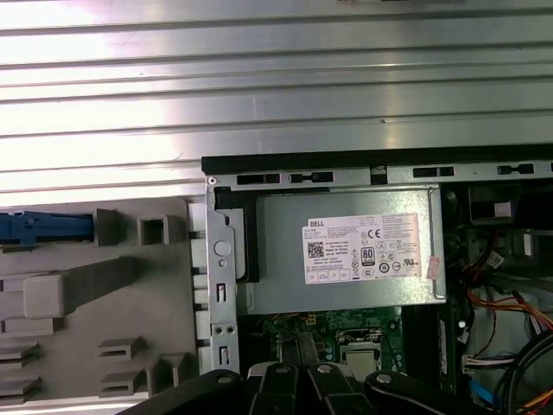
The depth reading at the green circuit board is 360 mm.
